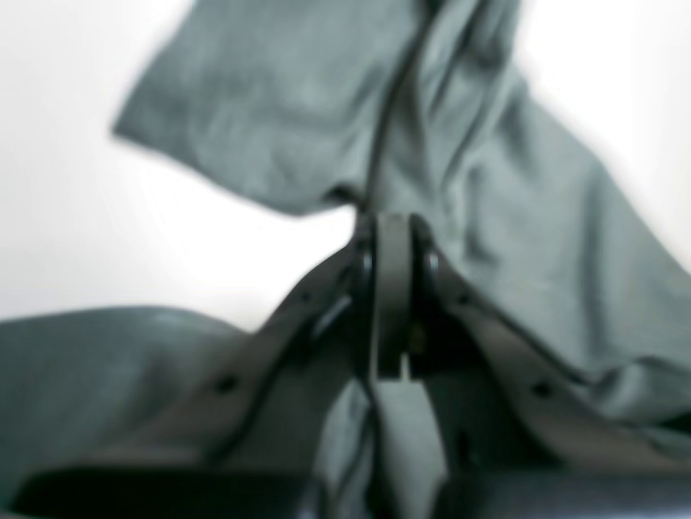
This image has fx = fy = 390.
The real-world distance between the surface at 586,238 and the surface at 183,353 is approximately 24 centimeters.
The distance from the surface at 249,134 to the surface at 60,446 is 13 centimeters.
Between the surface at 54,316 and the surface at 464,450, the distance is 14 centimeters.
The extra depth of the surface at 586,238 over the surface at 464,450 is 17 centimeters.
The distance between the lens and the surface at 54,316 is 14 centimeters.
